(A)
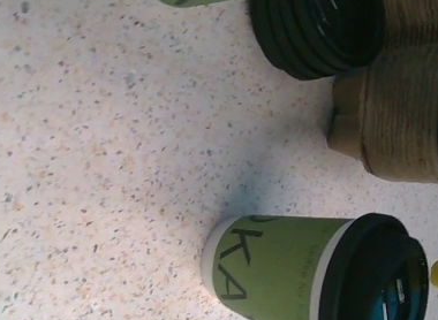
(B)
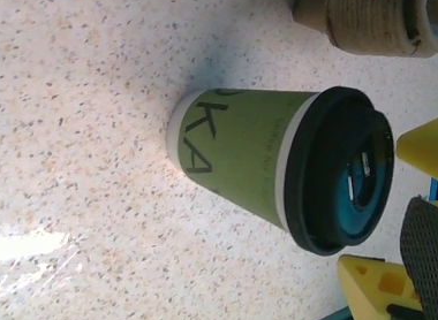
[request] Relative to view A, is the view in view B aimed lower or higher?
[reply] lower
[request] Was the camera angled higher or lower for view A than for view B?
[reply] higher
